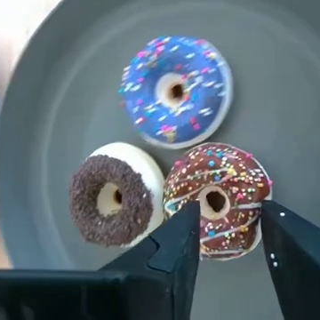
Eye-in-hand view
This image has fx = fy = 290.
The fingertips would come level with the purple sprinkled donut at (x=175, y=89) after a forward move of 3.5 centimetres.
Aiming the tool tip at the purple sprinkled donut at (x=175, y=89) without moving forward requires 1.9 centimetres left and 4.3 centimetres up.
